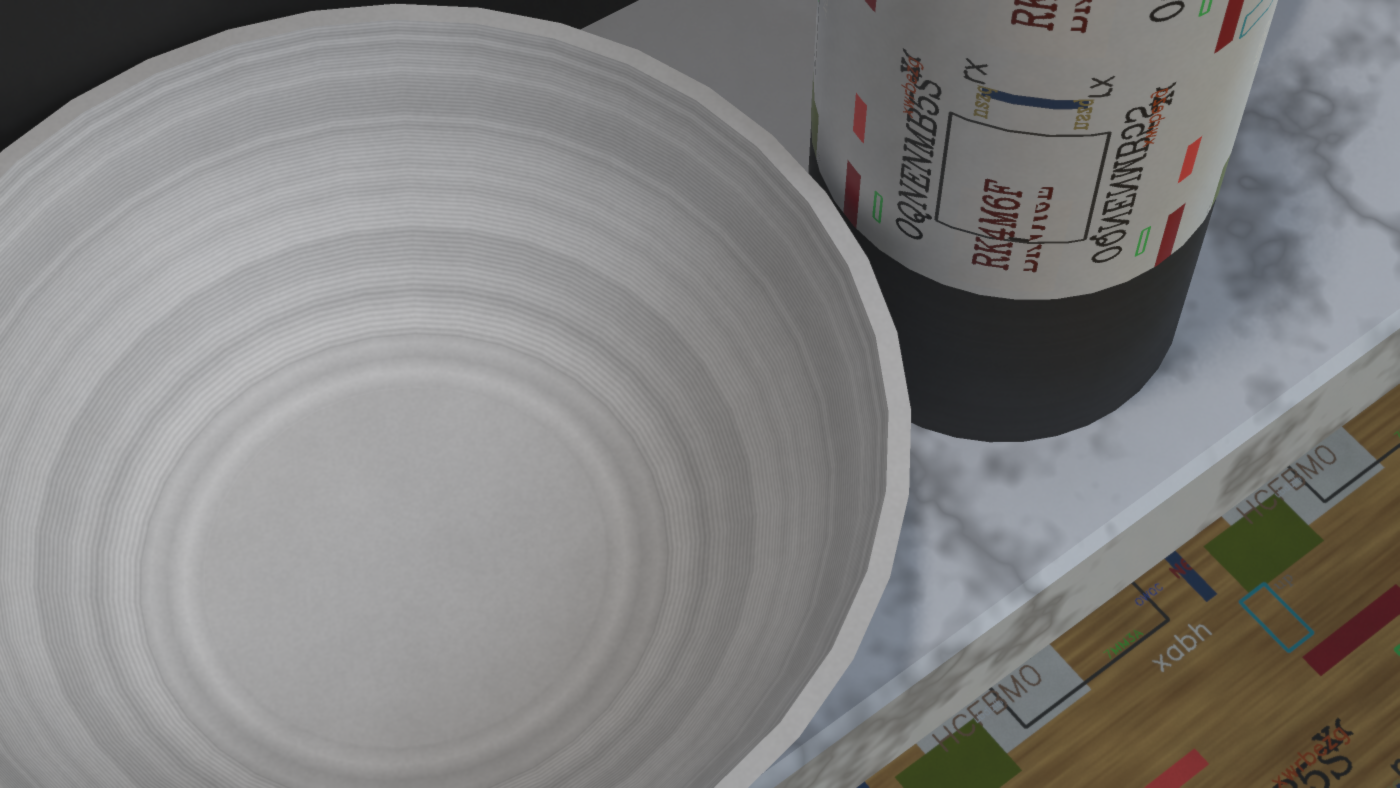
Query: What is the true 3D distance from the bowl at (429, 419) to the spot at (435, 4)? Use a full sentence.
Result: The estimated distance from the spot at (435, 4) to the bowl at (429, 419) is 6.8 cm.
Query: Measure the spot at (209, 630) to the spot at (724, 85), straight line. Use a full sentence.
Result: The spot at (209, 630) and the spot at (724, 85) are 12.7 cm apart.
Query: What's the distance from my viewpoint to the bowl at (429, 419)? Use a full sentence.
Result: The bowl at (429, 419) has a depth from the camera of 36.6 cm.
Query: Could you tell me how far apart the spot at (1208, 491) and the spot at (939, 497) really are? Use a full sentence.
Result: distance from the spot at (1208, 491) to the spot at (939, 497) is roughly 4.6 cm
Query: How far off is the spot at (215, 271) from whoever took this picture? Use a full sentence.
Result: The spot at (215, 271) has a depth from the camera of 36.5 cm.
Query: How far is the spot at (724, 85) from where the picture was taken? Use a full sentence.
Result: From the viewpoint of this photo, the spot at (724, 85) is 40.3 cm away.
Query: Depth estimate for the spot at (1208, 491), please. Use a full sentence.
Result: The spot at (1208, 491) lies at roughly 37.7 cm from the camera.
